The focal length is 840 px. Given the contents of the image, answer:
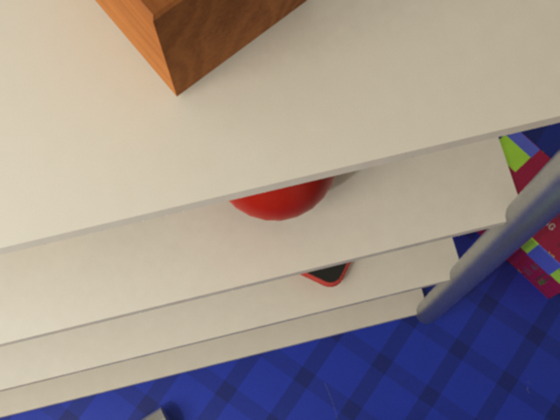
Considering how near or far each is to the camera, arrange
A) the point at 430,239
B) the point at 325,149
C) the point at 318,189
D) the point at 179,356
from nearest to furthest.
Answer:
the point at 325,149
the point at 318,189
the point at 430,239
the point at 179,356

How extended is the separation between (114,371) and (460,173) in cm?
40.0

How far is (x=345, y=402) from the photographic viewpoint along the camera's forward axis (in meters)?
0.720

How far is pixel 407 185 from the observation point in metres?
0.438

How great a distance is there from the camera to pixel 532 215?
1.313ft

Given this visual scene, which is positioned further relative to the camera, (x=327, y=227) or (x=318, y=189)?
(x=327, y=227)

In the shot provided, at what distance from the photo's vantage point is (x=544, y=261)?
0.687 m

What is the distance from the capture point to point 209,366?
728mm

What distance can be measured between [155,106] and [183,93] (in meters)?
0.010

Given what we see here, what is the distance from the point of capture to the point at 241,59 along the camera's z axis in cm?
28.8

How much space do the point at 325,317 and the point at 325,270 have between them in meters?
0.164

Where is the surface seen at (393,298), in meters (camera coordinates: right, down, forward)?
(0.099, 0.078, 0.736)

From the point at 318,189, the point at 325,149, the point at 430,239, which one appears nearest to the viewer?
the point at 325,149

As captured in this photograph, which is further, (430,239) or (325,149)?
(430,239)

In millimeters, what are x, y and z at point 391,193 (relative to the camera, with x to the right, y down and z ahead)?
(58, -8, 437)

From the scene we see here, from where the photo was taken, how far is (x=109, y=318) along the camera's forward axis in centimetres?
42.4

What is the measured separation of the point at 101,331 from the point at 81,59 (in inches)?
12.63

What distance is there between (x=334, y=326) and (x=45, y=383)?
0.252 metres

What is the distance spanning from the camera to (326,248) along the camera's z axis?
16.92 inches

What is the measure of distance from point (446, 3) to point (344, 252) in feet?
0.547

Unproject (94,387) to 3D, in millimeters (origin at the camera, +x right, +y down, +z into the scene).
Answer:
(-158, 151, 718)

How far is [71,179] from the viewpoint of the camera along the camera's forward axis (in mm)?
277

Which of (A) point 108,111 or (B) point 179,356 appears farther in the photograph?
(B) point 179,356
